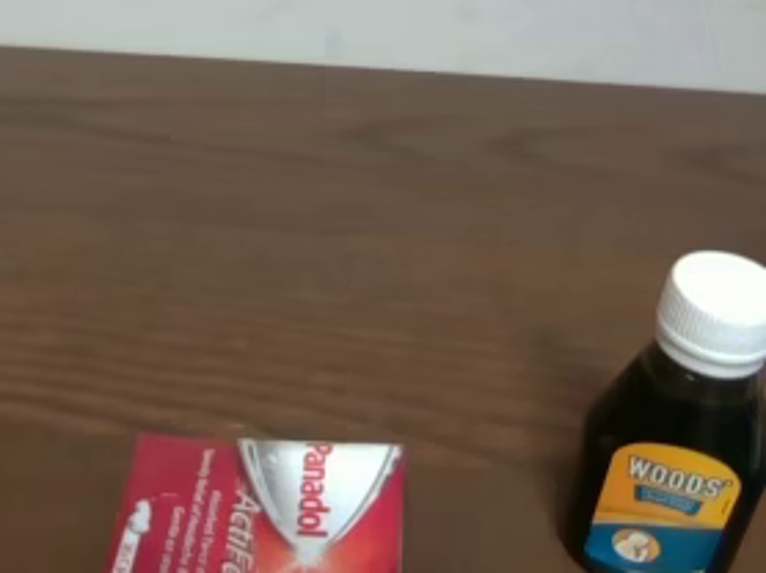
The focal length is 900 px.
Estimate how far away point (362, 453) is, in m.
0.284
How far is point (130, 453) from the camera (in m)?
0.325
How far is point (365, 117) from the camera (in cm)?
55.9
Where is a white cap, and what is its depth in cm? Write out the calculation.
Position in the image: (723, 301)
Edges: (700, 374), (740, 256)
Apparent size = sqrt((740 - 700)**2 + (374 - 256)**2) = 125 px
Real size ~ 3.4 cm
Depth = focal length * real size / apparent size = 900 * 3.4 / 125 = 24.5 cm
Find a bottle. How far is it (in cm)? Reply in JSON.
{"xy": [673, 444], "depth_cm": 24.6}
